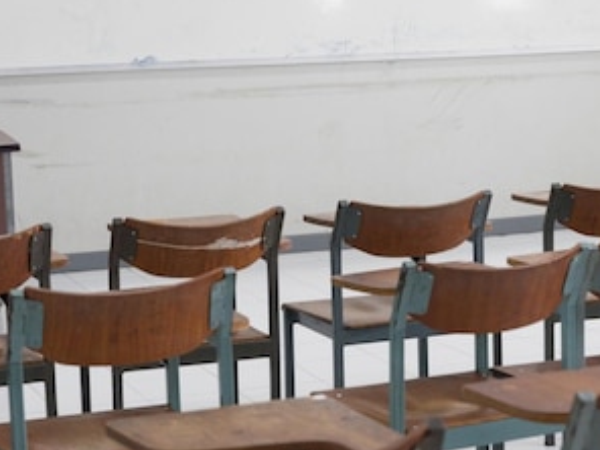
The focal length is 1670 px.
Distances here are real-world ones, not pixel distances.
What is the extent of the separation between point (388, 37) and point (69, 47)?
1.72m

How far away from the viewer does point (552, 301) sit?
12.1ft

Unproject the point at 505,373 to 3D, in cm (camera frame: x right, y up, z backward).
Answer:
(49, -35, -396)

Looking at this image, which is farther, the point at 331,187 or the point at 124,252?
the point at 331,187

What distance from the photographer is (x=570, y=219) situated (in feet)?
16.9

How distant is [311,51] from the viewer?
8824 mm

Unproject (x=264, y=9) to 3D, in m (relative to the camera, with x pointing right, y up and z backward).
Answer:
(-0.18, 1.12, -8.68)

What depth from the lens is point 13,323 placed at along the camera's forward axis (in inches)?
130

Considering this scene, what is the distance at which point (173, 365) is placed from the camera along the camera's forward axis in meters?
3.86

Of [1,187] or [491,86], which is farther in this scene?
[491,86]

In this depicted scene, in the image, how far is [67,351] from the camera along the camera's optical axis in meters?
3.37

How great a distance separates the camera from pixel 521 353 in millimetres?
6403

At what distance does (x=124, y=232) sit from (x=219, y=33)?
416 centimetres

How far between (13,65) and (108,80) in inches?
19.3

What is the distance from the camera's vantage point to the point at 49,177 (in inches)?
335

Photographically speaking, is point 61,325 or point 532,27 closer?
point 61,325

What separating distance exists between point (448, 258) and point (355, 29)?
1347 mm

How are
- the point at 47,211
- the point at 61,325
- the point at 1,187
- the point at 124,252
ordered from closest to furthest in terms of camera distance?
the point at 61,325 < the point at 124,252 < the point at 1,187 < the point at 47,211

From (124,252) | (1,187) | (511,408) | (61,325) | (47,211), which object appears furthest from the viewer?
(47,211)

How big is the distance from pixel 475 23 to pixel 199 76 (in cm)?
159

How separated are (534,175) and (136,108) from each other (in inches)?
92.5

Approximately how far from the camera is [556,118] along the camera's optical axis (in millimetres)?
9454

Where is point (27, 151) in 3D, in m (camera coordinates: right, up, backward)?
(-1.36, 0.37, -8.45)
